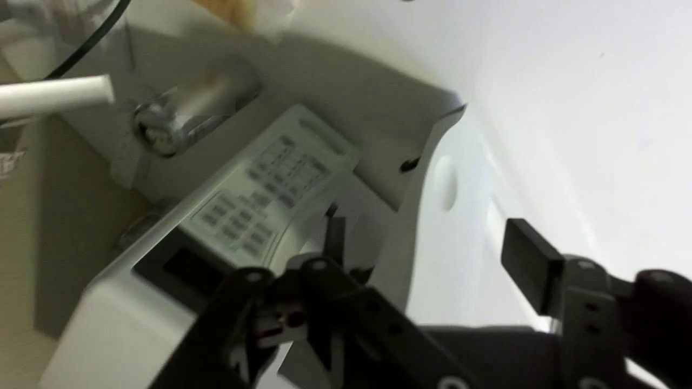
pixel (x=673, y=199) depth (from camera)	15 inches
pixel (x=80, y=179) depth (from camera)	26 inches
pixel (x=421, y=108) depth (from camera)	17 inches
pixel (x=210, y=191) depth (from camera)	13 inches
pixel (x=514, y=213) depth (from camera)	18 inches
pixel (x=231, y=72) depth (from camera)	17 inches
